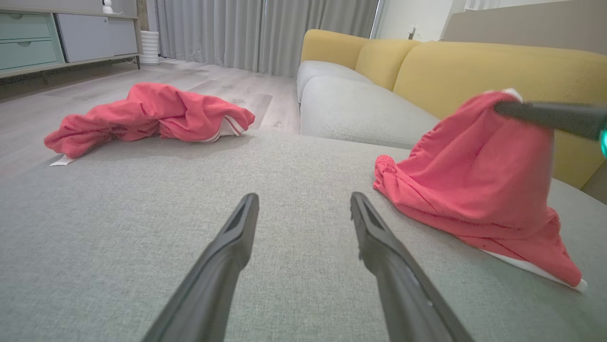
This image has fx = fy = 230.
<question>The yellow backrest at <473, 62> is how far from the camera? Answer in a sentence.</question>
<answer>The yellow backrest at <473, 62> sits about 90.4 cm away.</answer>
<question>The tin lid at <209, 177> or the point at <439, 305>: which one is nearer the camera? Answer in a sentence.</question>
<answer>This image doesn't seem to have a tin lid in it.</answer>
